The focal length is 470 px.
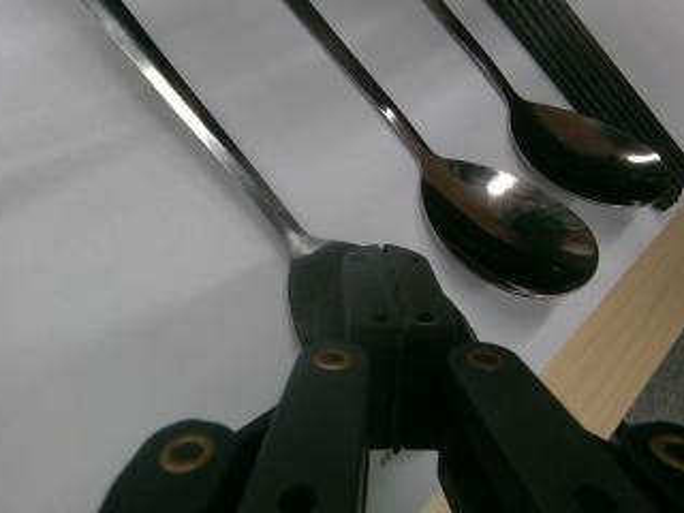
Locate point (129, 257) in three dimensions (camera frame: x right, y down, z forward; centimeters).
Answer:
(-4.7, 0.0, 10.2)

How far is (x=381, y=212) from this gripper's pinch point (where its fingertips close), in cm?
2.4

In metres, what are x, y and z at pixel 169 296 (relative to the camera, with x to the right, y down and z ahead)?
(-0.038, 0.009, 0.102)

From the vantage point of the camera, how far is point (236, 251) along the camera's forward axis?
0.363 feet

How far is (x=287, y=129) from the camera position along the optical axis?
0.126m

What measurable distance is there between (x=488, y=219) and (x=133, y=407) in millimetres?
96

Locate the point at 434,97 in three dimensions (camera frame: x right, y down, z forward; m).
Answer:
(0.029, -0.051, 0.148)

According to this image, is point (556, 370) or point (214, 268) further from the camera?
point (556, 370)

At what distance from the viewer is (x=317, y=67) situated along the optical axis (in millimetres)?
136

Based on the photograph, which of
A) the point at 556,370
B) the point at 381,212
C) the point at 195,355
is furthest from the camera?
the point at 556,370

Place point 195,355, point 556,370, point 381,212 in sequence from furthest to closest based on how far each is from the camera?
1. point 556,370
2. point 381,212
3. point 195,355

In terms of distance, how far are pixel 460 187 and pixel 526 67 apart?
0.070 metres

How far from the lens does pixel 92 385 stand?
0.092 m

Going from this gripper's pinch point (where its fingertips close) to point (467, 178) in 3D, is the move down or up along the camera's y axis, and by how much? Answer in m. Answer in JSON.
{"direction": "up", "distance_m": 0.030}

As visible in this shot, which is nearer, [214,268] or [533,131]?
[214,268]

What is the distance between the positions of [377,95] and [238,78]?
41mm

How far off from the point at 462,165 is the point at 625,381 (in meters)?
0.095

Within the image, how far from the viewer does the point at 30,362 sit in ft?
0.294

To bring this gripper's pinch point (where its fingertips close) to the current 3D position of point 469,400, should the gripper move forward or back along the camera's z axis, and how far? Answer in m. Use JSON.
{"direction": "back", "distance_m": 0.051}

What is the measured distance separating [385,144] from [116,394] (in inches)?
3.71

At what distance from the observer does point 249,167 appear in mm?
118

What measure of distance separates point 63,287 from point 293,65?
0.279 feet

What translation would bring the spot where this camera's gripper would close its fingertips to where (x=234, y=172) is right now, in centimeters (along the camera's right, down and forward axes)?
(-3.5, -2.9, 0.3)

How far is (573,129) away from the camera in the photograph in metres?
0.148

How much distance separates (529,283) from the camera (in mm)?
114

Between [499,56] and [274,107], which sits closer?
[274,107]

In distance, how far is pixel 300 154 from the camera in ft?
0.409
